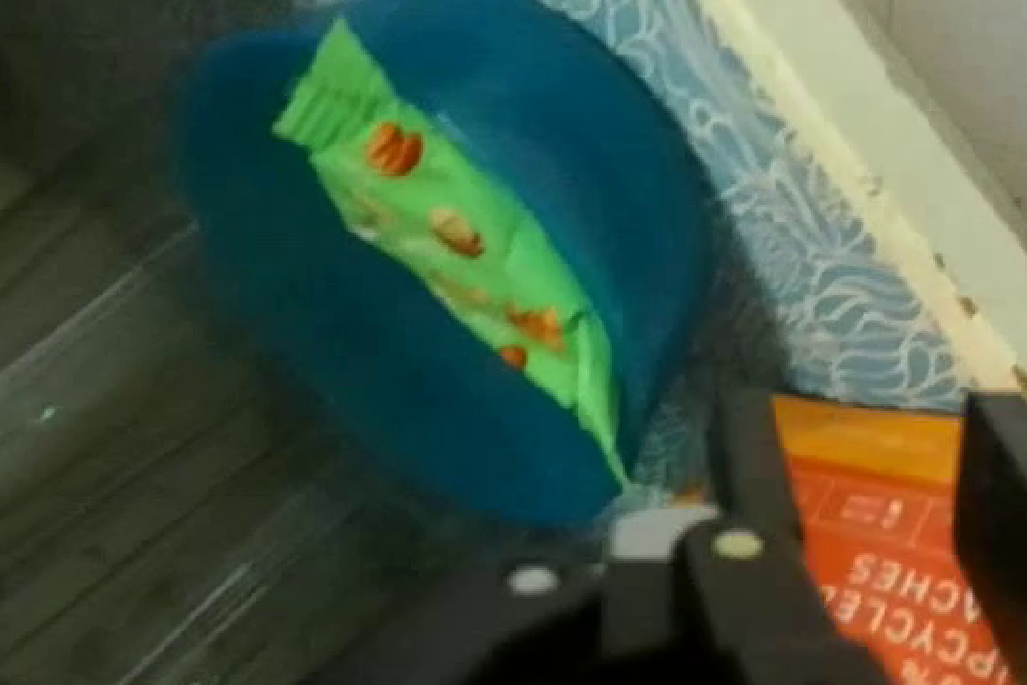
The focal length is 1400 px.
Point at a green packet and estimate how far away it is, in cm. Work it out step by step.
Position in the image: (435, 213)
Edge pixels: (302, 80), (616, 401)
Size in pixels = √((616 - 302)² + (401 - 80)²) = 449 px
True size ≈ 7.8 cm
Distance from the camera = focal length · true size / size in pixels = 1400 · 7.8 / 449 = 24.3 cm
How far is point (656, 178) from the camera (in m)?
0.258
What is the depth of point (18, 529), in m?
0.321
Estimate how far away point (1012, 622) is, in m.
0.155
